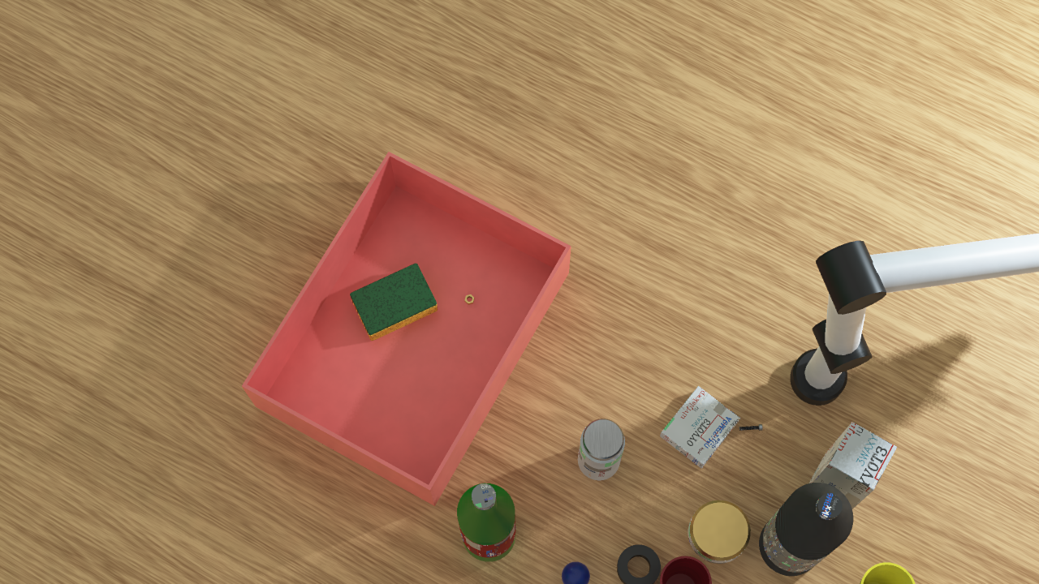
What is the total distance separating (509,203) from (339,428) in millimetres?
426

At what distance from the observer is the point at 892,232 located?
2.399 meters

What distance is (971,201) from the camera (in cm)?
241.4

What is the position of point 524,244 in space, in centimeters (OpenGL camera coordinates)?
(0.8, 7.0, -235.1)

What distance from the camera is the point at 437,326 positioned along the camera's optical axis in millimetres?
2353

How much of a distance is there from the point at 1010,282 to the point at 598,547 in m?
0.731

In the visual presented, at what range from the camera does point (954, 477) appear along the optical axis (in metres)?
2.285

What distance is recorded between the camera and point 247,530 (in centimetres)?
226.5

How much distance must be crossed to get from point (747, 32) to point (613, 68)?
8.68 inches

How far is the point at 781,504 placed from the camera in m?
2.274

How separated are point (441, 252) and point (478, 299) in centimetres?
9.3

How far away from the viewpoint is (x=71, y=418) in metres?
2.315

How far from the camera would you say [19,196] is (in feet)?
7.944

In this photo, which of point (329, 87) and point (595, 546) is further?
point (329, 87)

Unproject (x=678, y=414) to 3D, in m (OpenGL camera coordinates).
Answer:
(0.227, -0.175, -2.286)

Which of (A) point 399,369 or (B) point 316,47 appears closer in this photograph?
(A) point 399,369

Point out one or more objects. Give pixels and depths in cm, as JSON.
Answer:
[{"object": "sponge", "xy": [394, 302], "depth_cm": 232.7}, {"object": "box", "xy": [700, 427], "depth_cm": 228.0}]
